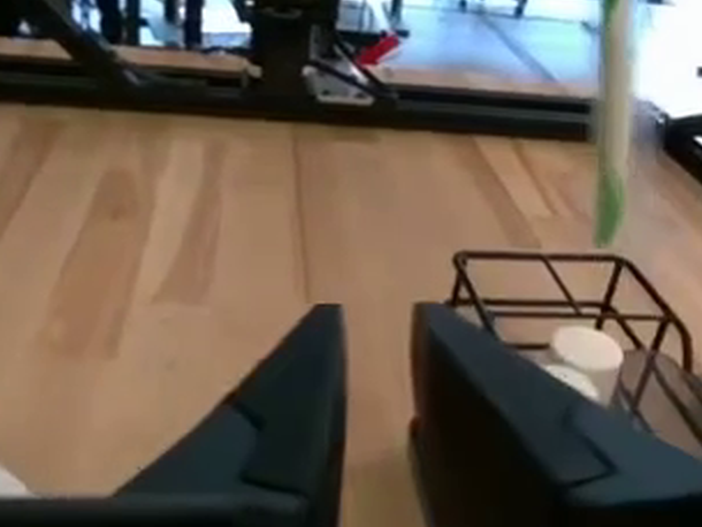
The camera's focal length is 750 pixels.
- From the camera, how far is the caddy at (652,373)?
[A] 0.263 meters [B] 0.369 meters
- [A] 0.263 meters
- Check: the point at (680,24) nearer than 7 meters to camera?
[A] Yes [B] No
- [A] Yes
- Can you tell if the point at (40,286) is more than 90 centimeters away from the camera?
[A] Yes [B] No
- [B] No
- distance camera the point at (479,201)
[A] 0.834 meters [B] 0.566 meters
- [B] 0.566 meters
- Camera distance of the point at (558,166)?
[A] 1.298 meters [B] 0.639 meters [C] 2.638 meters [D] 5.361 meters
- [B] 0.639 meters
